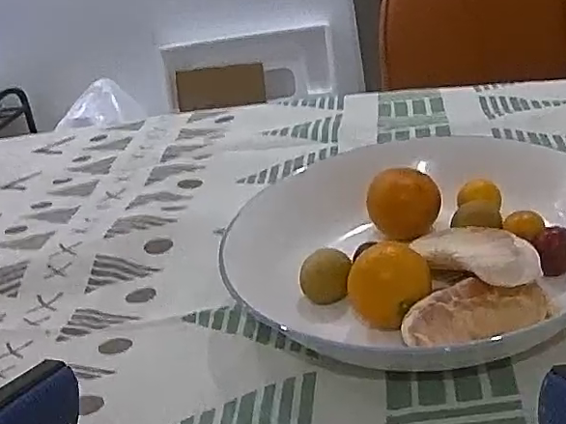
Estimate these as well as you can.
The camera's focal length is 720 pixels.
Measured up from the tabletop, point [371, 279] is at 3.4 centimeters.
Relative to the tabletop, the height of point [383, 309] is 2.3 centimeters.
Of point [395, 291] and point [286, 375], point [286, 375] is lower.
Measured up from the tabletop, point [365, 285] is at 3.2 centimeters.
